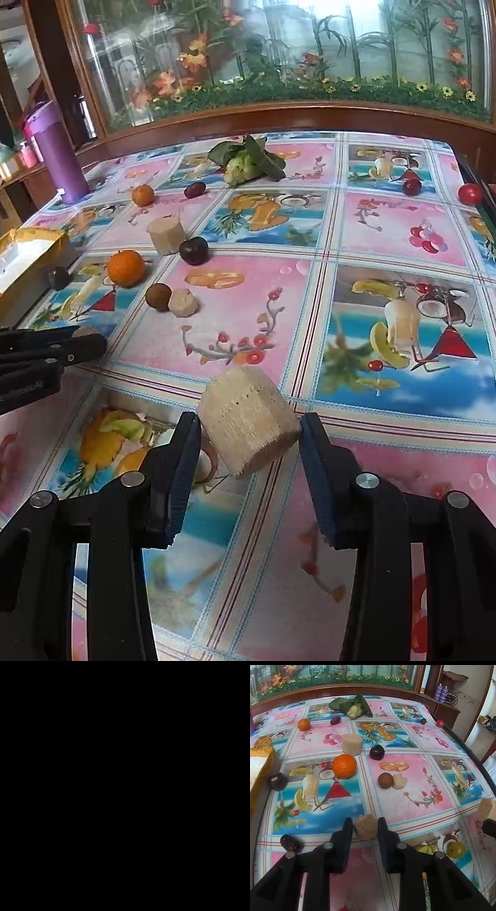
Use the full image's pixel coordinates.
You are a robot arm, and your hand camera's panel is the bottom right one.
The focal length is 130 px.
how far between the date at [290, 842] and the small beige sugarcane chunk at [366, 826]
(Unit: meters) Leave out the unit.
0.081
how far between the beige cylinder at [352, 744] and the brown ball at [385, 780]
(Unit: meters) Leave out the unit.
0.080
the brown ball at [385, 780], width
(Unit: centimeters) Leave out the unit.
2.1
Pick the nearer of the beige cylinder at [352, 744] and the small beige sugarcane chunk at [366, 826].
small beige sugarcane chunk
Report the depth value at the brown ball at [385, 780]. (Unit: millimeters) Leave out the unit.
164
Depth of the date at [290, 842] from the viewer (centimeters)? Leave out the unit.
10.7
